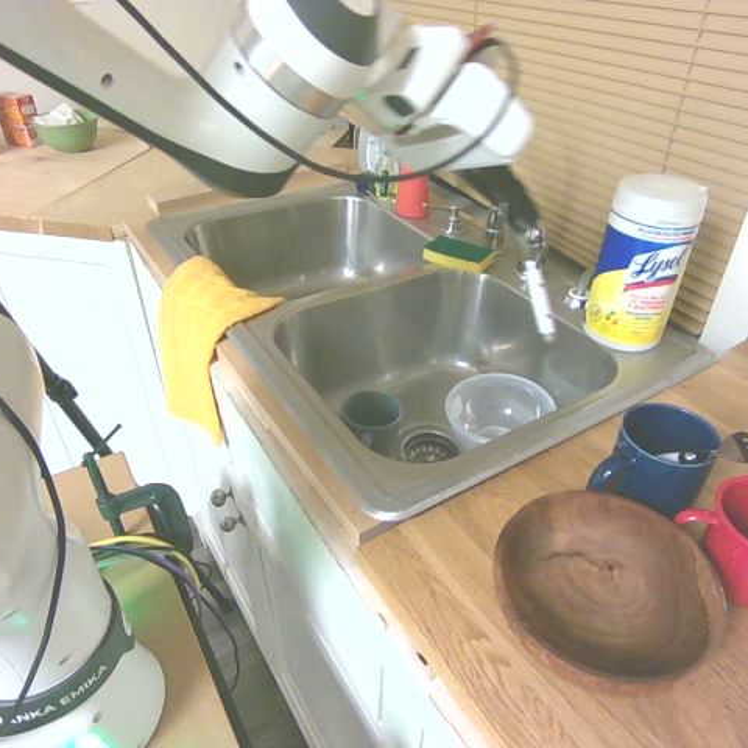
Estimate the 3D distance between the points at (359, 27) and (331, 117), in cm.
6.5
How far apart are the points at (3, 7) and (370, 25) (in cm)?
21.4
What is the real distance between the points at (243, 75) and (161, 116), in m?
0.063
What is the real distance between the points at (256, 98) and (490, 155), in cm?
19.6
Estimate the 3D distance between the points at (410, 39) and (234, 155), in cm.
17.9
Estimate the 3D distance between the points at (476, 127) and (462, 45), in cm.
6.1
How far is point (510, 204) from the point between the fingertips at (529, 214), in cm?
3.5
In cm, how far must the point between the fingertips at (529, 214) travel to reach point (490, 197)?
4.6
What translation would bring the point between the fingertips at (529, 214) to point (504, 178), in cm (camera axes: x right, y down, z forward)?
-3.4, -2.4, -3.9
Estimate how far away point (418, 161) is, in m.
0.617
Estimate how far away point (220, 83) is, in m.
0.428
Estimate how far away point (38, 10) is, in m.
0.323
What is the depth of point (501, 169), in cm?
57.7
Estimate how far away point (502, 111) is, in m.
0.477
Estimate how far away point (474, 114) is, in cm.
47.1
